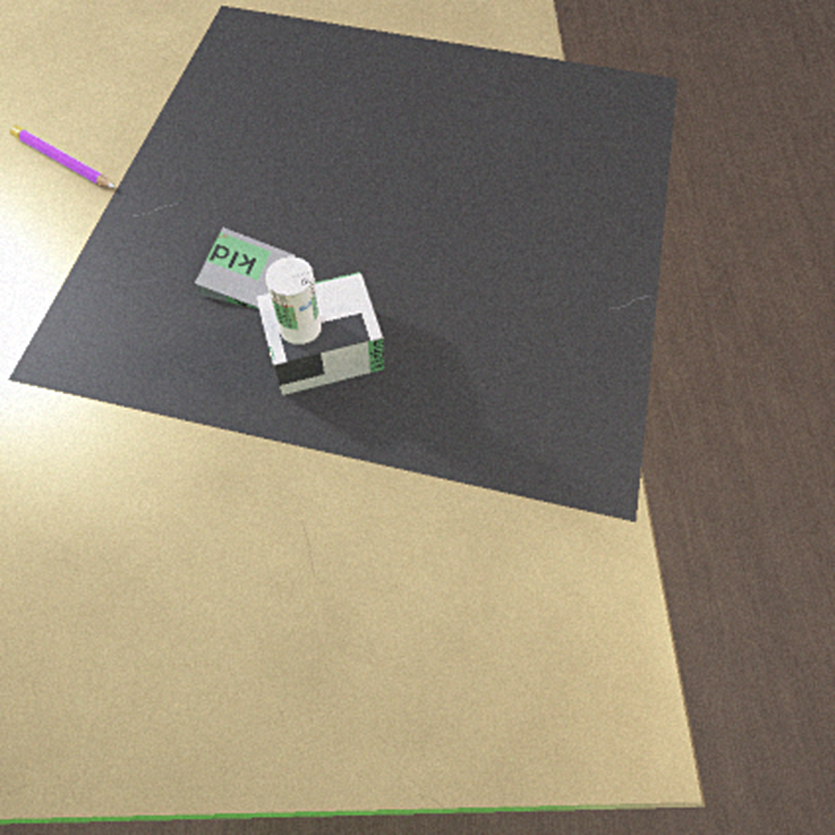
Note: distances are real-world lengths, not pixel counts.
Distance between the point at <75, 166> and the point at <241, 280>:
16.0 cm
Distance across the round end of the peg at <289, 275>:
2.4 cm
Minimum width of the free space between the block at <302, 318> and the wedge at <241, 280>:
1.2 cm
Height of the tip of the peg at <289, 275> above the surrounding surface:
4.7 cm
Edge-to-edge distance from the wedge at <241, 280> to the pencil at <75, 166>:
9.4 cm
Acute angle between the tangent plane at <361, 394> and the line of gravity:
90 degrees
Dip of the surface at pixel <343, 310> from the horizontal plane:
0 degrees
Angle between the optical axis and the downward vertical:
26 degrees
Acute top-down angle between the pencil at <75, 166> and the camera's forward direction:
59 degrees
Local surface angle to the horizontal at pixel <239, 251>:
15 degrees
